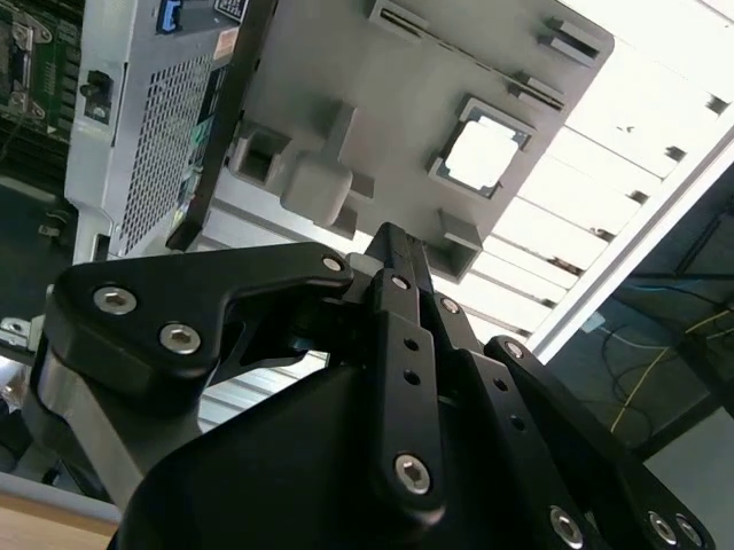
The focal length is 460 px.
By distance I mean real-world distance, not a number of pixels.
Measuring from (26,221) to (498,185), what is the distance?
354 millimetres

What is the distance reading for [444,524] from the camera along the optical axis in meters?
0.065

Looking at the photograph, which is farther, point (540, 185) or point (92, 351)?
point (540, 185)

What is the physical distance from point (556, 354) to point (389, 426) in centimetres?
158.8

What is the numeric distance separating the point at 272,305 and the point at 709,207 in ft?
4.802

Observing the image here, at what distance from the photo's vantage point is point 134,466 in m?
0.062

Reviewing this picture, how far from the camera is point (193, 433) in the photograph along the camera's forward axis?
7.1 cm

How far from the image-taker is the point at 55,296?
0.069m

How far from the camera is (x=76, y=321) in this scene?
66mm

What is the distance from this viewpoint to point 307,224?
0.390m

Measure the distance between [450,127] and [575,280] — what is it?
0.186 meters

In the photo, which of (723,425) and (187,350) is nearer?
(187,350)

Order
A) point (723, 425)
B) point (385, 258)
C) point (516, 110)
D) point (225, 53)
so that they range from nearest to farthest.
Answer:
point (385, 258), point (225, 53), point (516, 110), point (723, 425)

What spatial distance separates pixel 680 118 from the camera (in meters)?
0.333

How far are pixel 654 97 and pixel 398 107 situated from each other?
0.186 metres

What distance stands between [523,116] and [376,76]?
0.362ft

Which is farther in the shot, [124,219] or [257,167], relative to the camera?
[257,167]

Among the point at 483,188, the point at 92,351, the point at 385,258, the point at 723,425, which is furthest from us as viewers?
the point at 723,425

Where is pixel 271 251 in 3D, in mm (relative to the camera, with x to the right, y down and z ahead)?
(-22, -5, 106)

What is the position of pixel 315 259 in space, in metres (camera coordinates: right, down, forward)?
(-0.012, -0.003, 0.111)

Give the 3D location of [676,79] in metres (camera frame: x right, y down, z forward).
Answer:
(0.221, -0.137, 0.319)

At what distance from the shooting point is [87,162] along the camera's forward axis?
190 mm

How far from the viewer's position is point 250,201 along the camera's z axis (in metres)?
0.381
